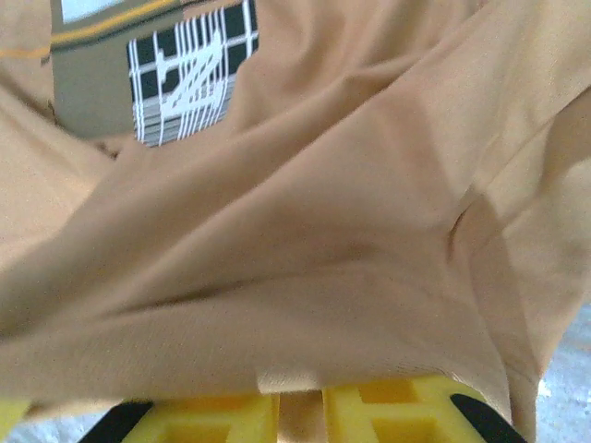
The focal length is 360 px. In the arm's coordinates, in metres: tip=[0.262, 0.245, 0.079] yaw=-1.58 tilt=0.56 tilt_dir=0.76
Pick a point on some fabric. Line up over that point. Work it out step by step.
Fabric: pixel (379, 219)
Where the gripper would land: (357, 299)
Offset right in the picture ≈ 0.016 m
Offset up in the picture ≈ 0.035 m
Picture right, in the arm's axes = (cos(yaw), sin(yaw)) = (cos(-1.58), sin(-1.58)) = (-0.009, -1.000)
Picture up, in the arm's axes = (-sin(yaw), cos(yaw)) = (1.000, -0.009)
Move = offset right × picture right + offset up × picture up = 0.016 × (-0.009, -1.000) + 0.035 × (1.000, -0.009) = (0.035, -0.016) m
Target = tip + move = (0.262, 0.245) + (0.035, -0.016) = (0.297, 0.229) m
Distance to move = √(0.035² + (-0.016)²) = 0.038 m
Lined up before moving (within 0.02 m)? 0.038 ≥ 0.02, so no
